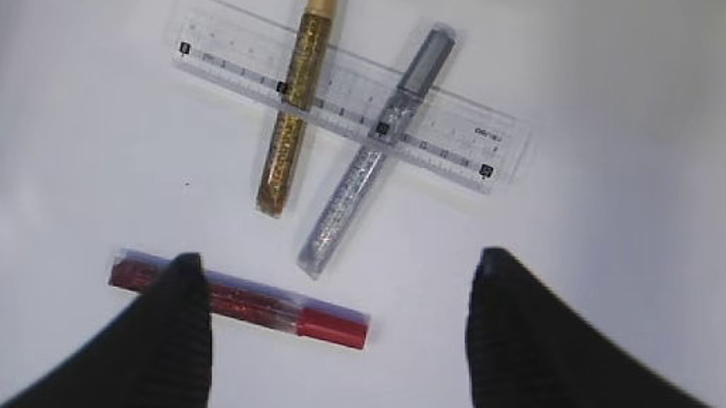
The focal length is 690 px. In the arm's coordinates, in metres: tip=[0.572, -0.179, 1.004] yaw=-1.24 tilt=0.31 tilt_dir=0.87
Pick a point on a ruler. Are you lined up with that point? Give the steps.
Ruler: pixel (346, 92)
Where the gripper would land: (399, 110)
Error right in the image ≈ -0.025 m
Error up in the image ≈ 0.007 m
Image right, in the arm's axes = (cos(yaw), sin(yaw)) = (cos(-1.24), sin(-1.24)) = (0.325, -0.946)
Image up, in the arm's axes = (-sin(yaw), cos(yaw)) = (0.946, 0.325)
Move = error right × image right + error up × image up = -0.025 × (0.325, -0.946) + 0.007 × (0.946, 0.325) = (-0.002, 0.026) m
Target = tip + move = (0.572, -0.179) + (-0.002, 0.026) = (0.570, -0.153) m
Distance to move = √((-0.002)² + 0.026²) = 0.026 m
Lined up (within 0.02 m)? 0.026 ≥ 0.02, so no
